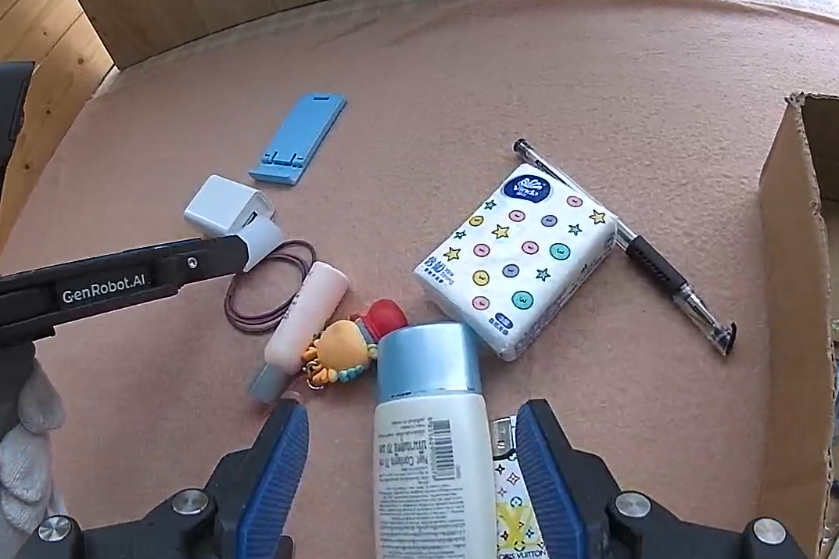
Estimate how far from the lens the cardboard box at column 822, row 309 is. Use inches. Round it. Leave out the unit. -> 4
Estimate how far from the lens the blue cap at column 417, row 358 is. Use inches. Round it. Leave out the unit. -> 7
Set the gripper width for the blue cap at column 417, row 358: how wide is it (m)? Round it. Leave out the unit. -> 0.03
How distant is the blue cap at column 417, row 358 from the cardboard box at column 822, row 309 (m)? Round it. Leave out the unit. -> 0.15
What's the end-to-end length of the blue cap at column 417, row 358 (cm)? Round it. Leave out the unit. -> 4
